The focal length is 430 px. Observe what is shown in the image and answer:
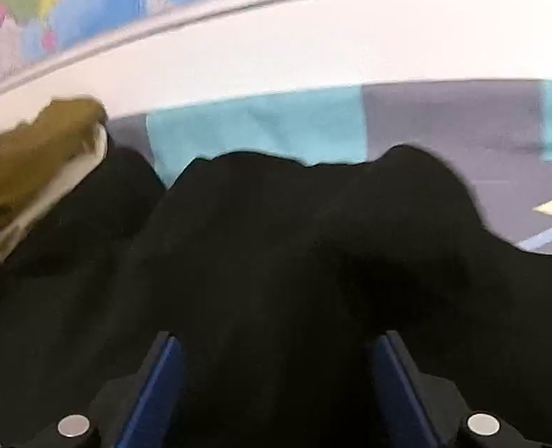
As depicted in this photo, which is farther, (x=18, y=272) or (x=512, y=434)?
(x=18, y=272)

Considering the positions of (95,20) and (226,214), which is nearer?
(226,214)

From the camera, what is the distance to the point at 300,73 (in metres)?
0.40

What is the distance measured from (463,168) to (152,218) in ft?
0.81

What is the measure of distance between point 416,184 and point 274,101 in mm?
247

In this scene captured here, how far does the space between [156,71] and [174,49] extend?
0.04 meters

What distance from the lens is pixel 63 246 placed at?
0.29 m

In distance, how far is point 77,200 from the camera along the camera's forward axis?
321 mm

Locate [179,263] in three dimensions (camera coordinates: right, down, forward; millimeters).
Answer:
(-53, 22, 233)

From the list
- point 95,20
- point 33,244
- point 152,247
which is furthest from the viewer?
point 95,20

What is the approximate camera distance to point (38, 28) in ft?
1.51

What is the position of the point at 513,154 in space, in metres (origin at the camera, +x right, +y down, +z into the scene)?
(0.199, -0.059, 0.323)

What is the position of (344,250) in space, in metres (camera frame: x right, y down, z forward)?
(0.029, 0.011, 0.181)

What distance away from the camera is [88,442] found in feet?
0.23

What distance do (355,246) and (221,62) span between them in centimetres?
30.5

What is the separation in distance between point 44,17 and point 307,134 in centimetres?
36.7

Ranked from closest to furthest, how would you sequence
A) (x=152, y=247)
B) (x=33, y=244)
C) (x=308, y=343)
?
(x=308, y=343) < (x=152, y=247) < (x=33, y=244)

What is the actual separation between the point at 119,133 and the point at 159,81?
0.09 meters

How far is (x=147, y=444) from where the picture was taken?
0.270ft

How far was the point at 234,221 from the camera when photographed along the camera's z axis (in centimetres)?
25.1

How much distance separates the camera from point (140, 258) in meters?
0.25

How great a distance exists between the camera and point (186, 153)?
470 mm

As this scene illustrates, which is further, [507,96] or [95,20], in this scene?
[95,20]
